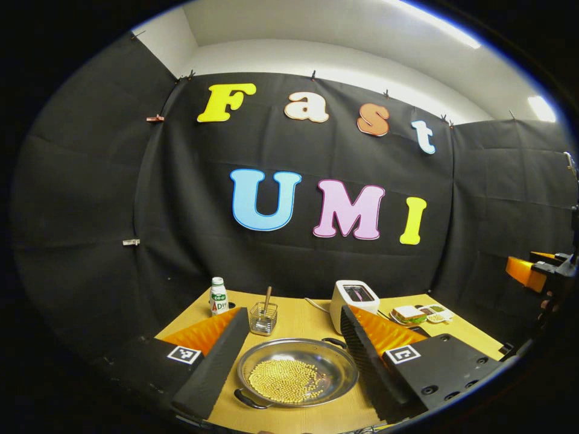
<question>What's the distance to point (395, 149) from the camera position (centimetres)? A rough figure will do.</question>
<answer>95 cm</answer>
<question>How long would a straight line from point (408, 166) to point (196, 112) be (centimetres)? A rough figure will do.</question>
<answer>128 cm</answer>
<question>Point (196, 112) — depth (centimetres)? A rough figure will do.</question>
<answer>86 cm</answer>
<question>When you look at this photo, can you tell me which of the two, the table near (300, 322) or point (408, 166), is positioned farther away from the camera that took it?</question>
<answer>Point (408, 166)</answer>
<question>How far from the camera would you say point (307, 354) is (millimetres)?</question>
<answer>423 mm</answer>
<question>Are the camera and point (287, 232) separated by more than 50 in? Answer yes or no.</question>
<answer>No</answer>
